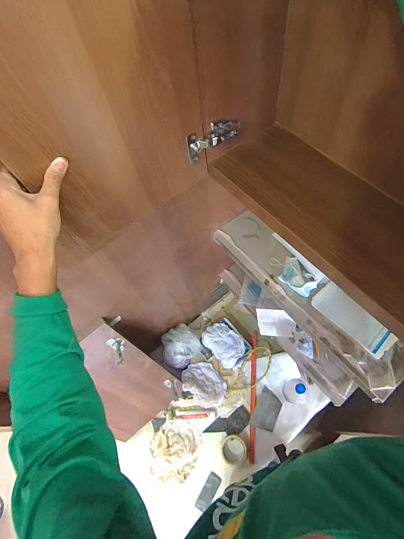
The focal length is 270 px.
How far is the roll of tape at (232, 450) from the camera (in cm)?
99.5
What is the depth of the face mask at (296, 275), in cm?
76.8
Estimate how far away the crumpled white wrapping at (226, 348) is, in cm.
114.4
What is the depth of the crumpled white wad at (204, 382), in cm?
108.5
